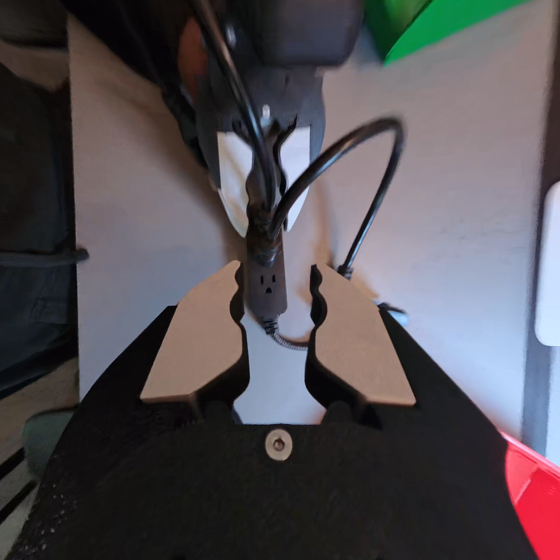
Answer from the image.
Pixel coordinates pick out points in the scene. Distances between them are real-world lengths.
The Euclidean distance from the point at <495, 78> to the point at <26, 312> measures 59.0 centimetres.
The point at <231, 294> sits 10.0 centimetres from the camera.
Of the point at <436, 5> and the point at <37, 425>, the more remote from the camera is the point at <37, 425>.
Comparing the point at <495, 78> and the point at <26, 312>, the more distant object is the point at <495, 78>.
